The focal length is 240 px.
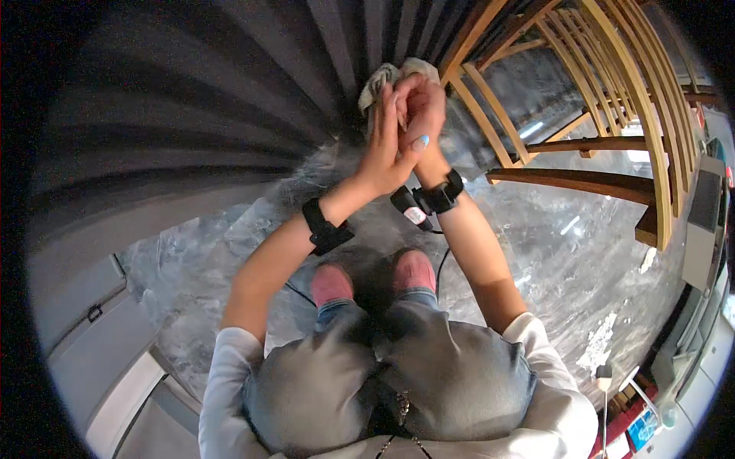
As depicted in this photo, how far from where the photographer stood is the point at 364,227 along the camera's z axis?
1.698 feet

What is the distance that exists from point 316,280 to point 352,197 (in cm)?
28.9

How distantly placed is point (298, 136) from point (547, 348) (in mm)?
579

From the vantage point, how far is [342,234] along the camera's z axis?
1.148 ft

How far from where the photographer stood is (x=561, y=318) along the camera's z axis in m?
0.646

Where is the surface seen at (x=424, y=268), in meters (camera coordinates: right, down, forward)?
(0.086, 0.060, 0.516)

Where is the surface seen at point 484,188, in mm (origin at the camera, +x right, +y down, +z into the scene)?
(232, -124, 512)

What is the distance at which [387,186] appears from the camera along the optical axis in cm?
28.9

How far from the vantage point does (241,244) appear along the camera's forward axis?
523 mm

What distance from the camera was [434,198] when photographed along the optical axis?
0.302 m

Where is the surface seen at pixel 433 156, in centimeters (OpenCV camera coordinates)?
(5.9, -10.4, 27.3)

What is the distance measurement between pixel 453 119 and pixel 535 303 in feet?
1.915

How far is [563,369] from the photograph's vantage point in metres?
0.174

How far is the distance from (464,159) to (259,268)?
0.462 metres

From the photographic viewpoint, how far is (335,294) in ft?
1.661

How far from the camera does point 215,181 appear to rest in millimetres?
468
